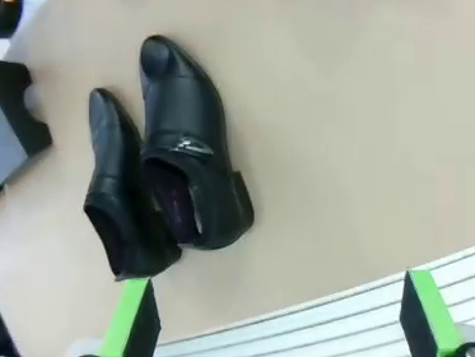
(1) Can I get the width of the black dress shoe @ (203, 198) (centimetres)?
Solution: 10.2
